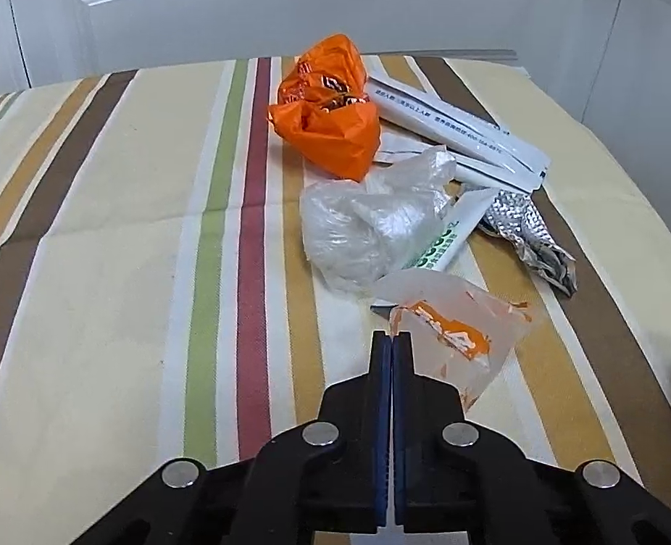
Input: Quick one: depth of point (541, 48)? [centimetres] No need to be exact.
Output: ~60 centimeters.
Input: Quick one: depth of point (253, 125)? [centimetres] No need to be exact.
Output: ~29 centimeters.
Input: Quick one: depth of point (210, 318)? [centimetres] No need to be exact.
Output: ~18 centimeters.
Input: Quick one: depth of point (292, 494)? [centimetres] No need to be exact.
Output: ~7 centimeters.
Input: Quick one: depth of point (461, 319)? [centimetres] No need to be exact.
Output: ~13 centimeters.
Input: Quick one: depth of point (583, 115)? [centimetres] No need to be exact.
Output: ~64 centimeters.
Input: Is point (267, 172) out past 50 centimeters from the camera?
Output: No.
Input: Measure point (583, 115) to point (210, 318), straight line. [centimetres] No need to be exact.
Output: ~72 centimeters.
